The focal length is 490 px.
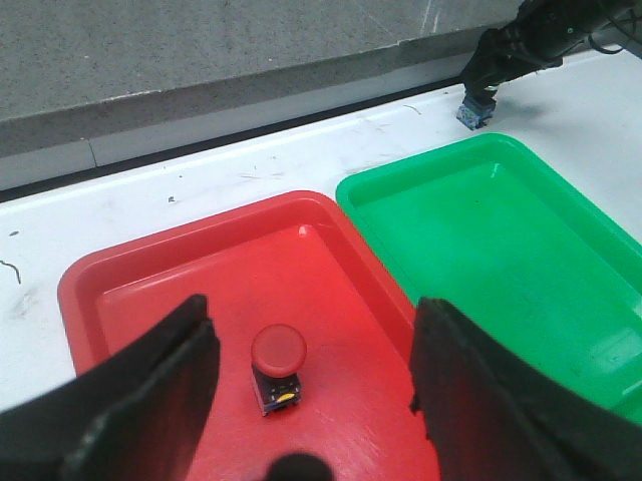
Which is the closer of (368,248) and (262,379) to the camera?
(262,379)

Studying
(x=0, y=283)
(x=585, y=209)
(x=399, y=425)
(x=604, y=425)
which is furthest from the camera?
(x=585, y=209)

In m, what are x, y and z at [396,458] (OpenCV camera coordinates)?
(0.056, 0.179, 0.369)

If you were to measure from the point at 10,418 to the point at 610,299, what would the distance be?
0.537m

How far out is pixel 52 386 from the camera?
1.260 feet

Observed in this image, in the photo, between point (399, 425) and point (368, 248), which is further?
point (368, 248)

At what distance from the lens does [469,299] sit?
1.549 ft

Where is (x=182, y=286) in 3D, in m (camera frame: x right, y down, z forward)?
(-0.128, 0.062, 0.452)

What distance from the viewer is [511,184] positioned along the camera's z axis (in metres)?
0.589

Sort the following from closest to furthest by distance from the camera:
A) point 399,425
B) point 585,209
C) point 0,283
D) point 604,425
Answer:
1. point 604,425
2. point 399,425
3. point 0,283
4. point 585,209

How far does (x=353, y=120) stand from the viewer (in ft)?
2.127

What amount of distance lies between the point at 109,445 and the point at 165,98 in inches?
18.75

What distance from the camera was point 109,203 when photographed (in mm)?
511

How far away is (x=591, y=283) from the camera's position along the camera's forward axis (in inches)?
19.71

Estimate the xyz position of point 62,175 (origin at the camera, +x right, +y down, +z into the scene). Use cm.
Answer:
(-27.5, -4.5, 52.7)

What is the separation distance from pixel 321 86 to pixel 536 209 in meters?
0.287

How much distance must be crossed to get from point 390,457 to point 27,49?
521 millimetres

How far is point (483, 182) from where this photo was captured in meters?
0.587

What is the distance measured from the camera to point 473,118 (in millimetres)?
654

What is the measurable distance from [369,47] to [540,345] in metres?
0.376

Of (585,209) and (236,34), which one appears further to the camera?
(236,34)

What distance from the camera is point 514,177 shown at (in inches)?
23.55

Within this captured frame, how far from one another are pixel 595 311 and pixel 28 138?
0.560 meters
